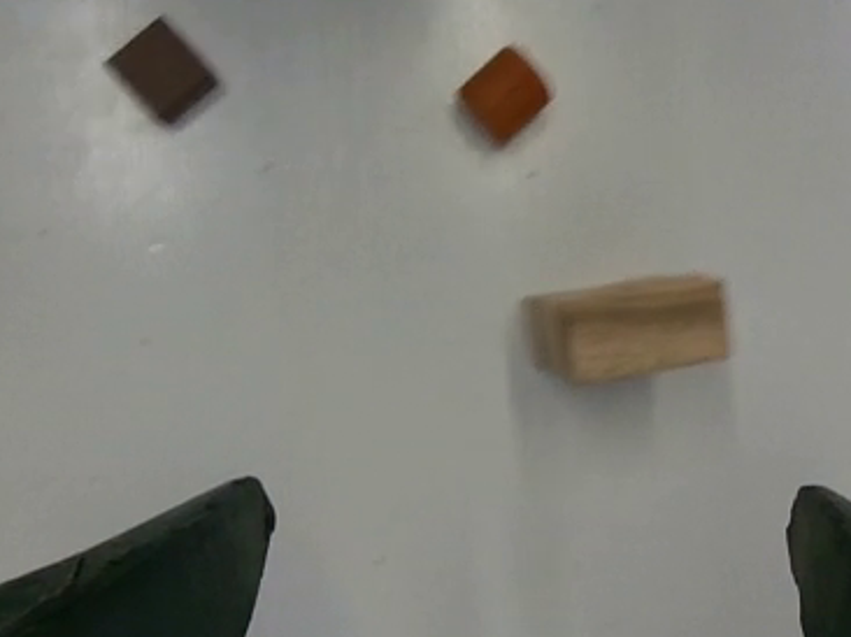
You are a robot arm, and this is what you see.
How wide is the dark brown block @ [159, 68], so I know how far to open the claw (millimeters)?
approx. 34 millimeters
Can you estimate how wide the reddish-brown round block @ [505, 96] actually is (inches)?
approx. 1.3 inches
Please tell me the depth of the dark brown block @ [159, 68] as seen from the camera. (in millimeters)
approx. 361 millimeters
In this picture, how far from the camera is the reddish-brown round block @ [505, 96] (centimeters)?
approx. 37.0 centimeters
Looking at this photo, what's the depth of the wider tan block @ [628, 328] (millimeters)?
approx. 325 millimeters
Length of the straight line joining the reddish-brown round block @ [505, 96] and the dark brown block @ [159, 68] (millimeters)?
approx. 138 millimeters
